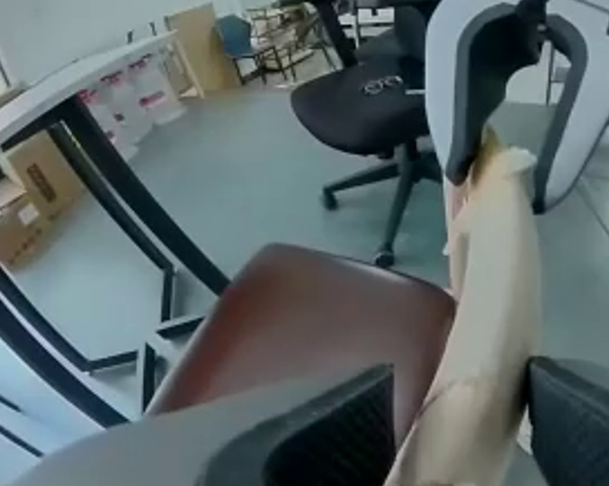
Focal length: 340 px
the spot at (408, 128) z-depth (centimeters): 78
